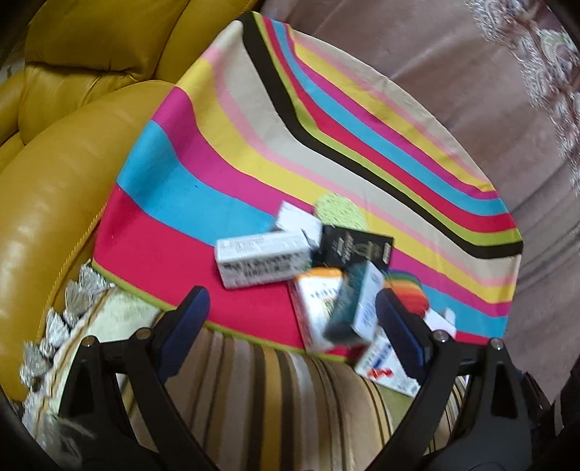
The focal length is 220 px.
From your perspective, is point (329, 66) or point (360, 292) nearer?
point (360, 292)

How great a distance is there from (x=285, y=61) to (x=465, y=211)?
24.85 inches

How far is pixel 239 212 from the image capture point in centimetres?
22.6

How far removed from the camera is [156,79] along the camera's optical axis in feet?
0.88

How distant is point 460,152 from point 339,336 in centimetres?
71.0

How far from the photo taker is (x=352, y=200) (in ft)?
1.06

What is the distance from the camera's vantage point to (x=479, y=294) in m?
0.39

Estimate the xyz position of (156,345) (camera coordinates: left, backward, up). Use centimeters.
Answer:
(4.9, -6.1, -4.3)

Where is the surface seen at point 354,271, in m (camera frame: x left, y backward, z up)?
(-0.055, -0.190, -0.039)

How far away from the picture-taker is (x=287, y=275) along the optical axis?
18.1cm

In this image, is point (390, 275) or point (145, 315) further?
point (390, 275)

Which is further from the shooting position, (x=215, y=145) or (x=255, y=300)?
(x=215, y=145)

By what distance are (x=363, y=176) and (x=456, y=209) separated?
0.39 meters

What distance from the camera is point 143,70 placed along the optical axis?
0.757ft

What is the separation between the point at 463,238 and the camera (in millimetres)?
482

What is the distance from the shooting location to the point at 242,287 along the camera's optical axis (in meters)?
0.18

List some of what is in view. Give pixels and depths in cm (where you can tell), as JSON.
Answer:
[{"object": "black box", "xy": [353, 248], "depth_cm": 20.5}, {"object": "long white printed box", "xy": [262, 259], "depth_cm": 16.2}, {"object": "yellow leather armchair", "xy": [72, 119]}, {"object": "striped cloth", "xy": [174, 188], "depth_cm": 19.7}, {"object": "orange-topped box", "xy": [319, 308], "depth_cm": 17.5}, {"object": "rainbow thread spool", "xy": [407, 290]}]

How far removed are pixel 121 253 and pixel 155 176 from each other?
7.7 centimetres
